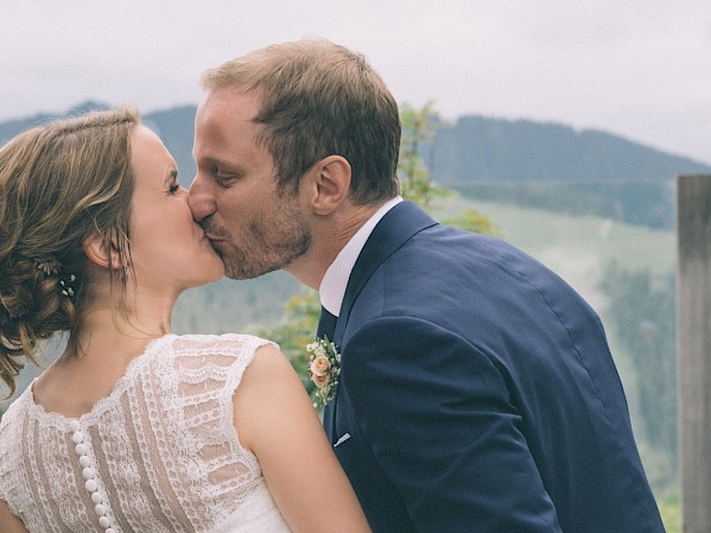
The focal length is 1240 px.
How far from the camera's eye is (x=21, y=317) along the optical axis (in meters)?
2.22

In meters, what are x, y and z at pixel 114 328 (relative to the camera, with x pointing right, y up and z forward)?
(-0.43, -0.11, 2.18)

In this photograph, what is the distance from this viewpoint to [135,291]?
2.22m

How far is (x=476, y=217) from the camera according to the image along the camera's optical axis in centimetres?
571

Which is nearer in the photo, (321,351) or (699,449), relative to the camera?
(321,351)

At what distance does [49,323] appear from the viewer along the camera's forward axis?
2.20 meters

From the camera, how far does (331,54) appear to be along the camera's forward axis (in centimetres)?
226

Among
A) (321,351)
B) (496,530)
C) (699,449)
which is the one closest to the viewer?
(496,530)

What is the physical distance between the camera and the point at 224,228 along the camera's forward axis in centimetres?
231

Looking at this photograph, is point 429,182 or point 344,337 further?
point 429,182

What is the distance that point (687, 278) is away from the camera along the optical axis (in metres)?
4.92

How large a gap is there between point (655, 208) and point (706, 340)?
2401 millimetres

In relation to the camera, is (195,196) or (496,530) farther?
(195,196)

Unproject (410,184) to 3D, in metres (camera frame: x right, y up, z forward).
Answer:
(0.24, 0.35, 5.42)

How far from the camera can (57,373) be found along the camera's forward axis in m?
2.23

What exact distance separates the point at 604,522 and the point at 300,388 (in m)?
0.54

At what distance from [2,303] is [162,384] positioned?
359 mm

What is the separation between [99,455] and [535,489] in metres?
0.75

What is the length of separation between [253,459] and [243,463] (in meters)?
0.02

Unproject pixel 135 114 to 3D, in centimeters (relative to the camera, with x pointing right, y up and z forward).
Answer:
(-40, 28, 228)

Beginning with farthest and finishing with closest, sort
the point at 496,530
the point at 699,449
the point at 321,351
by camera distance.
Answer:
1. the point at 699,449
2. the point at 321,351
3. the point at 496,530

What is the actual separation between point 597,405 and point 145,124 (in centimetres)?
97

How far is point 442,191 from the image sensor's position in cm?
547
